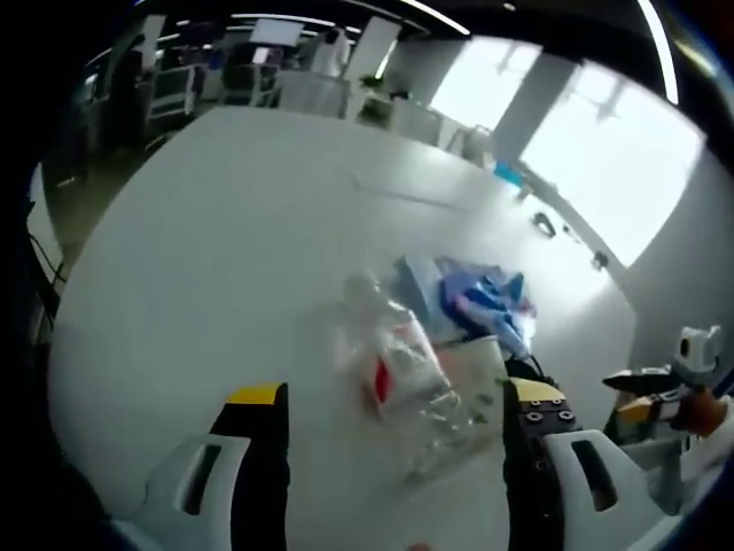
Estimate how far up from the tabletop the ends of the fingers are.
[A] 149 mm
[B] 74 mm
[B]
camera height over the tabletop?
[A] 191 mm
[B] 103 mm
[A]
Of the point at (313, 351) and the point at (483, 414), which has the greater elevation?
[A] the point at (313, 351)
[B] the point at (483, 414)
[B]
